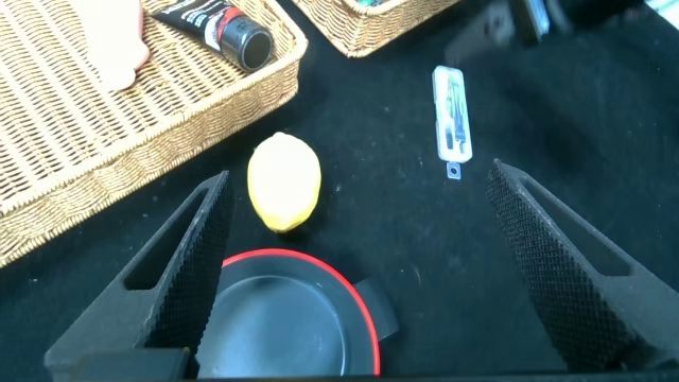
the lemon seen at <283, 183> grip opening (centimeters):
6.2
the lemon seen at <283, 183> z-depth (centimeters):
28.2
